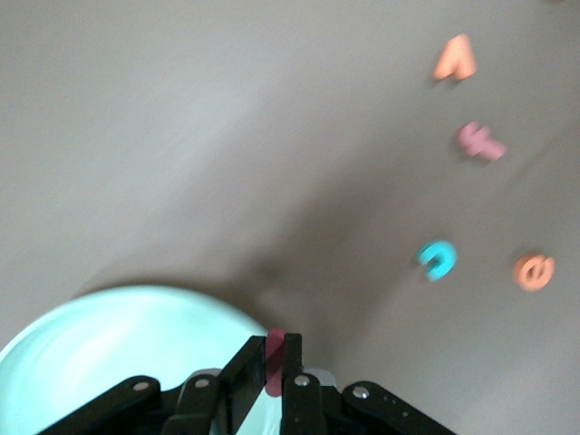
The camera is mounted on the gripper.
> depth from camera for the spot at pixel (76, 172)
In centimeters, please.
I'd estimate 21 cm.
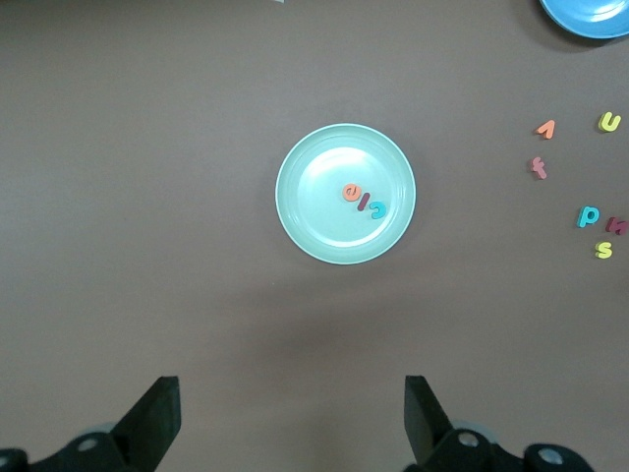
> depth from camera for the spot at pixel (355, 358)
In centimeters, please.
I'd estimate 59 cm.
